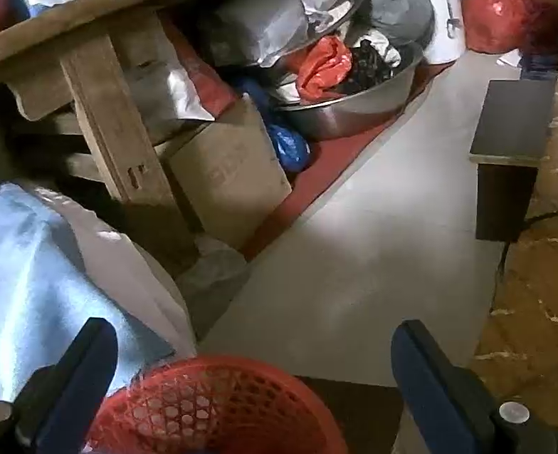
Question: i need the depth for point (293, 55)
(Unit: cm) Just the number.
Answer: 118.3

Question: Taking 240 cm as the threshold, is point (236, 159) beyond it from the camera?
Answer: No

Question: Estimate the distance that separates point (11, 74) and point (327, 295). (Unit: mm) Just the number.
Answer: 697

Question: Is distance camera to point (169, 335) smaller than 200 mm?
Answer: No

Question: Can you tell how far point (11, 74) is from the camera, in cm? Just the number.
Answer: 54.0

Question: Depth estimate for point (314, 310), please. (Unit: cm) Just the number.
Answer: 84.5

